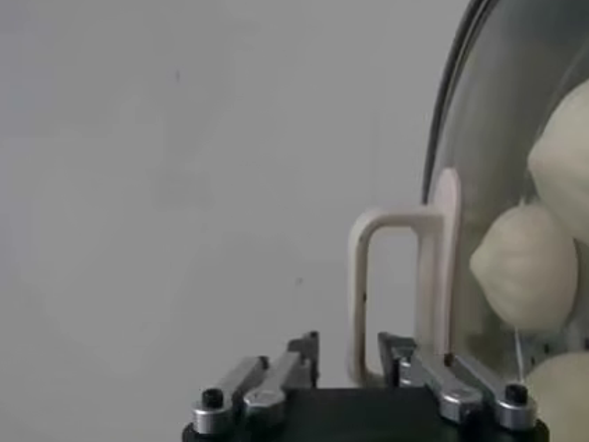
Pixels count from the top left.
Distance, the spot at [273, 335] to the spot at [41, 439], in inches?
approx. 13.2 inches
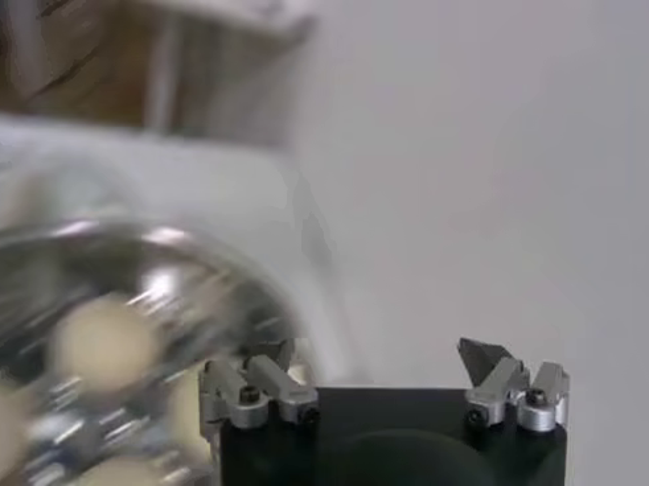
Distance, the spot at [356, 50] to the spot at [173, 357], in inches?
approx. 19.9 inches
